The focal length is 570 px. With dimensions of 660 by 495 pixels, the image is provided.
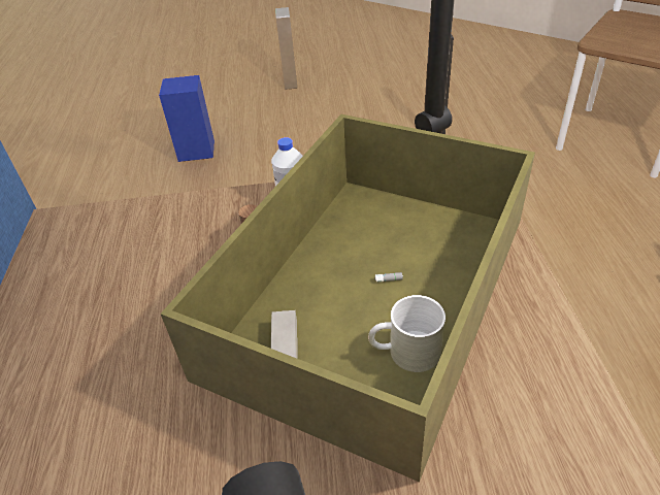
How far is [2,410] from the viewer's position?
0.912 metres

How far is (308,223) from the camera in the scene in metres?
1.170

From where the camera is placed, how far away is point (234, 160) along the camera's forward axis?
2.531 m

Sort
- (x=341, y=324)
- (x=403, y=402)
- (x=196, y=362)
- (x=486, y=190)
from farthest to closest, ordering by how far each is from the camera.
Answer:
1. (x=486, y=190)
2. (x=341, y=324)
3. (x=196, y=362)
4. (x=403, y=402)

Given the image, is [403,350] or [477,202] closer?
[403,350]

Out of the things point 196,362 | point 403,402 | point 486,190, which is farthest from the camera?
point 486,190

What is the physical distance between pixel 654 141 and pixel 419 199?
1.731 metres

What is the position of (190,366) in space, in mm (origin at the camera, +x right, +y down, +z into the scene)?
(-219, 186, 889)

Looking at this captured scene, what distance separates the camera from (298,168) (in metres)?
1.062

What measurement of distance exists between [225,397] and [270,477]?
0.341 metres

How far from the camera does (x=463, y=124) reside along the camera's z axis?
2.634 meters

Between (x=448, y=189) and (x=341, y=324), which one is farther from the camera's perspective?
(x=448, y=189)

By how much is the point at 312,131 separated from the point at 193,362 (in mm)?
1940

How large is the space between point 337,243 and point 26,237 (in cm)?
67.8

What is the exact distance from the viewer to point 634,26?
222.1cm

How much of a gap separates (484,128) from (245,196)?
1.642m

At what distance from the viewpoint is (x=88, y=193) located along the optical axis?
2.415m

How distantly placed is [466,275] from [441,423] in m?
0.315

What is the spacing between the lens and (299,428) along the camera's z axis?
0.852 m

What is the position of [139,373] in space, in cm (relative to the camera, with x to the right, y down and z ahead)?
(-31.8, 21.1, 94.9)

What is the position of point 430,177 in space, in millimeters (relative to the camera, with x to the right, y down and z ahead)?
(210, -145, 1185)

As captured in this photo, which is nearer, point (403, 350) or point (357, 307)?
point (403, 350)

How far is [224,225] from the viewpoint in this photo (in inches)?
48.01
